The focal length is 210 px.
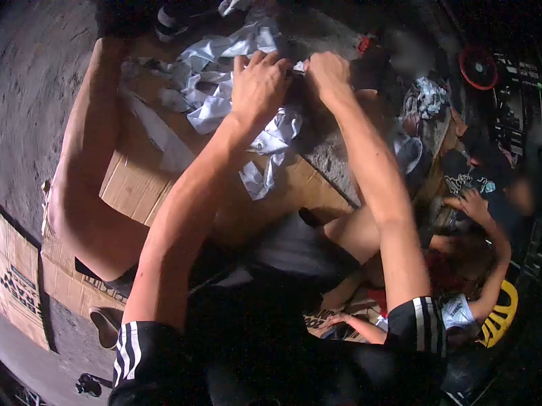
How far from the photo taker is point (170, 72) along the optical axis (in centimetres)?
35.4

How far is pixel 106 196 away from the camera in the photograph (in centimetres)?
38.6

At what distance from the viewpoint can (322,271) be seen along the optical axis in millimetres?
511

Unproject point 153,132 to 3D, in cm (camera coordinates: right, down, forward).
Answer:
(-25.8, -15.8, 38.8)

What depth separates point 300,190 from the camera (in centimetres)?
57.5

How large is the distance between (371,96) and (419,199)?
0.638m

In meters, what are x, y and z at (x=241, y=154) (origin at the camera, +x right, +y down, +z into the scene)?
(-0.070, -0.119, 0.492)

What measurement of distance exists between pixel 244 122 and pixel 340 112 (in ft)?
0.529

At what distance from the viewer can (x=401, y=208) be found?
26.6 centimetres

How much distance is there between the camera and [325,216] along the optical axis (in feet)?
2.006

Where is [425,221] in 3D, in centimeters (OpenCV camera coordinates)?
(77.3, 8.7, 82.3)

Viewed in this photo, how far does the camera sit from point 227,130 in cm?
27.5

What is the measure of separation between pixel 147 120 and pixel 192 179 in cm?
26.0

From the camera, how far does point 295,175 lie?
56.8cm

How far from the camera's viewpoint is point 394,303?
21.8 centimetres
